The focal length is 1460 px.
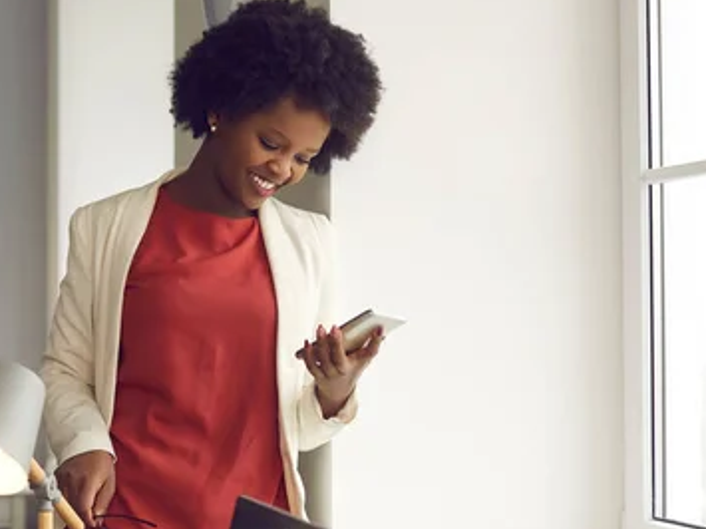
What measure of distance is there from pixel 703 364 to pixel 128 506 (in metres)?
0.83

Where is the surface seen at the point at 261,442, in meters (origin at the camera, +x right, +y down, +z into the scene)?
(-0.13, 0.25, 2.00)

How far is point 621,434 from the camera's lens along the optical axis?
2317 millimetres

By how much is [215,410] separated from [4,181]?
3.20 metres

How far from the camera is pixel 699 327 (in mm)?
2110

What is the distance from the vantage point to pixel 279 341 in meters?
1.99

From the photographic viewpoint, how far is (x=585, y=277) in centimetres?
230

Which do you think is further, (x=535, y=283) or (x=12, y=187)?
(x=12, y=187)

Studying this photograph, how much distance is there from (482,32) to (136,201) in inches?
24.2

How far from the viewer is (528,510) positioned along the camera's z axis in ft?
7.46

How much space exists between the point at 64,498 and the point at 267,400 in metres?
0.31

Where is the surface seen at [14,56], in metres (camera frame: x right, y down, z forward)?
(-1.17, -0.72, 5.02)

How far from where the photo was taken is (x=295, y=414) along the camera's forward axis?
2.00m

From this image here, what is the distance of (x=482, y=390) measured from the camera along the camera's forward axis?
88.8 inches

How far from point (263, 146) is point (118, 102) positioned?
115 inches

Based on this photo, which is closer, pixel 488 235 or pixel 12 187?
pixel 488 235

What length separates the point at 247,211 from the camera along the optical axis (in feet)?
6.77

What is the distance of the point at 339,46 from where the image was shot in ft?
6.44

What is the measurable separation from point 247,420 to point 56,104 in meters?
2.94

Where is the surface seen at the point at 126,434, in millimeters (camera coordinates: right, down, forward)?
(-312, 234, 1990)
